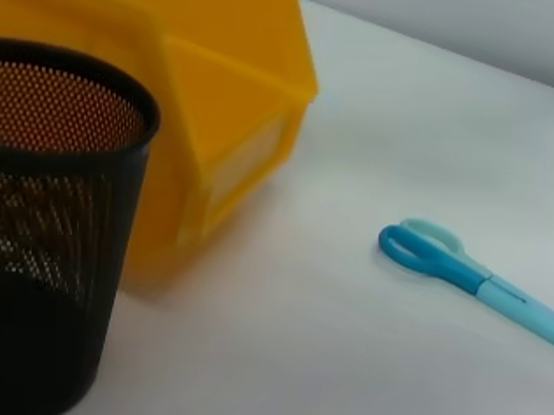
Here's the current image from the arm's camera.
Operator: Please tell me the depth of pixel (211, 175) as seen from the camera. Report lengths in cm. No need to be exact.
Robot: Around 42 cm.
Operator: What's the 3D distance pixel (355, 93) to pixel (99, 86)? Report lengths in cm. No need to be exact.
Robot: Looks like 36 cm.
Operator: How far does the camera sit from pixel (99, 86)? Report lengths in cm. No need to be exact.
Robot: Close to 37 cm.
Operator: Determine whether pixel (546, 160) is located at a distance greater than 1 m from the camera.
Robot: No.
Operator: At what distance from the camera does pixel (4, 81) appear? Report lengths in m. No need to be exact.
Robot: I'd estimate 0.37 m.
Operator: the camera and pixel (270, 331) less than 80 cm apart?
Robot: Yes.
